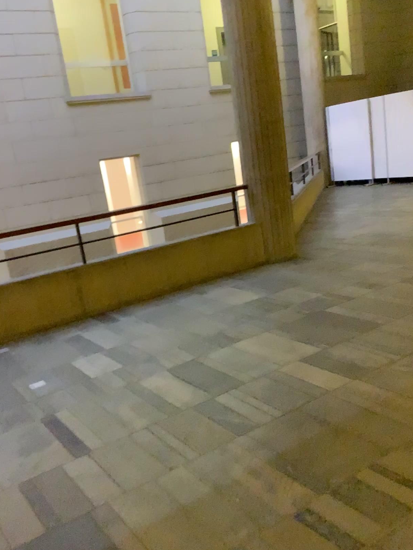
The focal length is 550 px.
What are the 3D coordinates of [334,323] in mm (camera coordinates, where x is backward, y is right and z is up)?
(-4045, 955, -361)

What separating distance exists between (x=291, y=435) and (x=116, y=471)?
0.84m

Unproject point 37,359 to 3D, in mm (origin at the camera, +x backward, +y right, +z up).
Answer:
(-4214, -1302, -652)

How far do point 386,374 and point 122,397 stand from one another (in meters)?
1.56

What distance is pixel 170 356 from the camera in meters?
3.88

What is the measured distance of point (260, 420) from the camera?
2.79 m

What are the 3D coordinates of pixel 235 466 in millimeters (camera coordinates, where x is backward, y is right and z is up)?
(-2422, 127, -857)

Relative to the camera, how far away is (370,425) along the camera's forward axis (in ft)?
8.47

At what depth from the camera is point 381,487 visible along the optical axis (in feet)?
6.98

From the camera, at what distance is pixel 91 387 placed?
3.53 meters

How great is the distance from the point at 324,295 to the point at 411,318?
945 millimetres

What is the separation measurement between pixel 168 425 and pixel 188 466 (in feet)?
1.41

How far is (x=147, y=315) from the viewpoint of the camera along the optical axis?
494 centimetres

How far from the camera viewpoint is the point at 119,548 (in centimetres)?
200

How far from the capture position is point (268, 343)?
12.6 ft

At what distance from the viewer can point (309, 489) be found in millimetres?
2179
